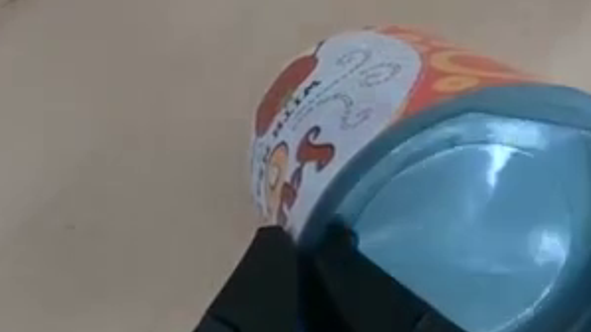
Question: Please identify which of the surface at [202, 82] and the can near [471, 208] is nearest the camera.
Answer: can near [471, 208]

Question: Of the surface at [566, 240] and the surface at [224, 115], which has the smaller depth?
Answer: surface at [566, 240]

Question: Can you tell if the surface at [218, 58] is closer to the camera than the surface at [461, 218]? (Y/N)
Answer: N.

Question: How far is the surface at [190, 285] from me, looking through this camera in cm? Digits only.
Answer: 20.2

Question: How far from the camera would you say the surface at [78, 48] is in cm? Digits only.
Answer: 20.2

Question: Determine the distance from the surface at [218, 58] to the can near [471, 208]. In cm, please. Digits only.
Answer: 11.6

